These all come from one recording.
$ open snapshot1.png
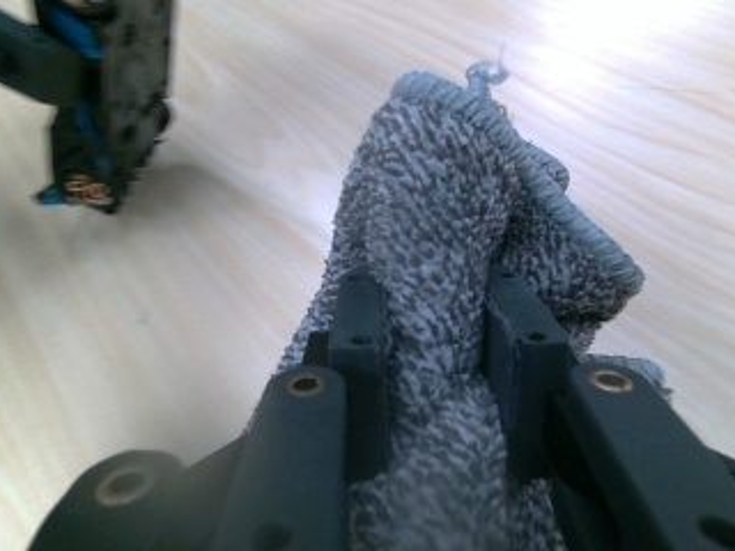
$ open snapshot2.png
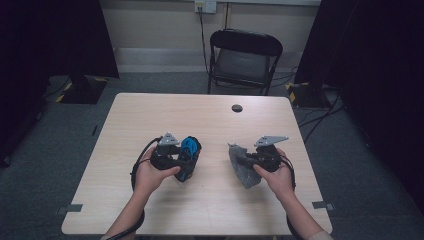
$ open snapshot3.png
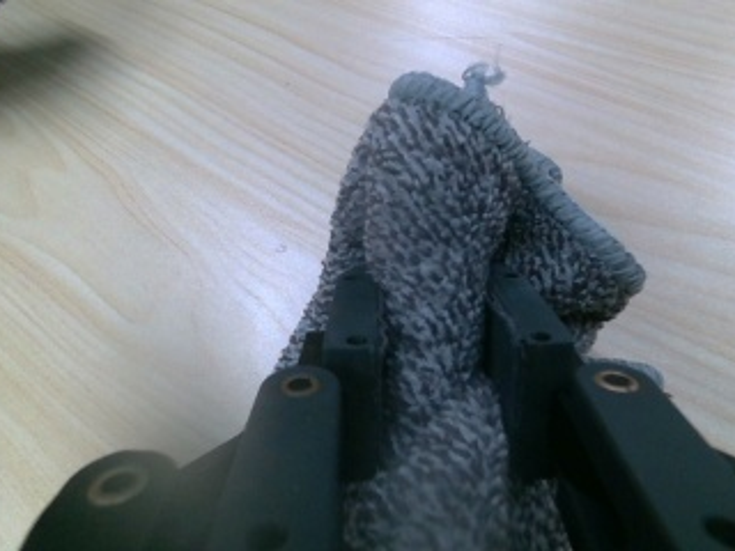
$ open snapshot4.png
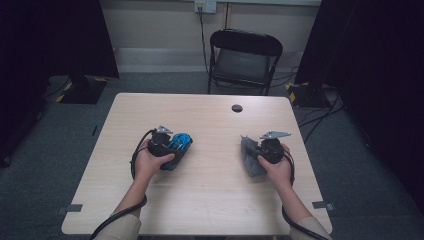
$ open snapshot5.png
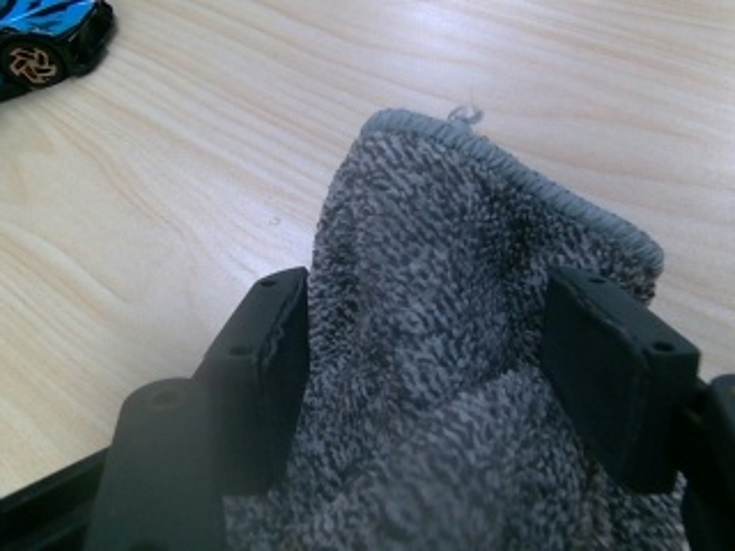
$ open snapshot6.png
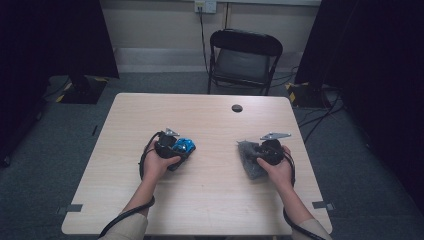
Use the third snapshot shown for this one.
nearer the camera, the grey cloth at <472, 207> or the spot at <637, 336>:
grey cloth at <472, 207>
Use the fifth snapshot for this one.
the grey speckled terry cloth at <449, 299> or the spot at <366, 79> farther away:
spot at <366, 79>
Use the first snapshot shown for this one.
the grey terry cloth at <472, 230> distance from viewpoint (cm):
8.7
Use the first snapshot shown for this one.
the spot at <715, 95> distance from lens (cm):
23.3
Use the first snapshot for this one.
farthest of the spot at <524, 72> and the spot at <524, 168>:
spot at <524, 72>
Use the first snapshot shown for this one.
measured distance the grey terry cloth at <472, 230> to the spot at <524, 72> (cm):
21.5
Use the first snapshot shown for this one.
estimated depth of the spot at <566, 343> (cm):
7.3
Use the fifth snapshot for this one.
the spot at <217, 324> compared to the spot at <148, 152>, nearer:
spot at <217, 324>
